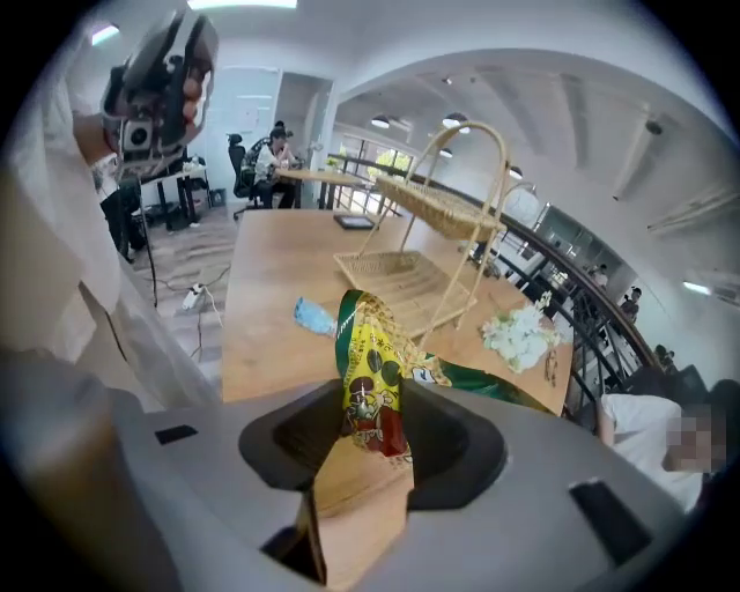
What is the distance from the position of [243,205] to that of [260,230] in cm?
310.8

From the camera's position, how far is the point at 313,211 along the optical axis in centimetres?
67.3

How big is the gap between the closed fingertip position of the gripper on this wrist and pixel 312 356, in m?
0.159

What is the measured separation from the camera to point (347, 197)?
294.2cm

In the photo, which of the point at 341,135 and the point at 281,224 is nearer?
the point at 281,224

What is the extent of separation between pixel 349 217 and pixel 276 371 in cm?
61.9

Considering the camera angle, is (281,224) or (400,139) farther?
(400,139)

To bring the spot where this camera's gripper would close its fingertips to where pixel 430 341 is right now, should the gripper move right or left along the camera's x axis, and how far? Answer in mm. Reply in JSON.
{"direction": "right", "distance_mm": 120}

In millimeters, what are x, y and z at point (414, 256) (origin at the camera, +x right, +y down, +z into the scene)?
(118, -108, 460)

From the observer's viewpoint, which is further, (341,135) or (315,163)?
(341,135)

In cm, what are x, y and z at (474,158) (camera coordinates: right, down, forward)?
(298.3, -394.6, 384.1)

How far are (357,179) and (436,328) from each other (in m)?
2.015

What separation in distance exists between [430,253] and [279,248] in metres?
0.507

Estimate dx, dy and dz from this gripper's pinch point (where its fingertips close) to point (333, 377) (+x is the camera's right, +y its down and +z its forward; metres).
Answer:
(-0.044, 0.059, 0.119)

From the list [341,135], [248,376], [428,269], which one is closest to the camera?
[248,376]

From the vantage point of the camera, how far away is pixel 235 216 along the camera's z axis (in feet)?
6.733

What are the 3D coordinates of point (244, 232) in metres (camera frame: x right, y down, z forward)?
(-0.372, -0.187, 0.437)

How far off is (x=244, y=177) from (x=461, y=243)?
8.460 ft

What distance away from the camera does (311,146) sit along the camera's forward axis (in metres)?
1.561

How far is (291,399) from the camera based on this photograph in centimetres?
7.4

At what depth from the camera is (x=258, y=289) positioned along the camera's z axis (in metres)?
0.303

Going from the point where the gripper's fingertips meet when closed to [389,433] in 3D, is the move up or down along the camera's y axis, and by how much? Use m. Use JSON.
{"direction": "down", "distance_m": 0.037}

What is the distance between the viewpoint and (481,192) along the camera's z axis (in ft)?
13.811

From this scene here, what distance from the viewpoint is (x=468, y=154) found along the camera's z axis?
3877 mm

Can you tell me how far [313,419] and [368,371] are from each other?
0.142 ft

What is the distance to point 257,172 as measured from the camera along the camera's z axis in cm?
167.6

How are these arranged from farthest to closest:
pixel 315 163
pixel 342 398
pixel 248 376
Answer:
pixel 315 163, pixel 248 376, pixel 342 398
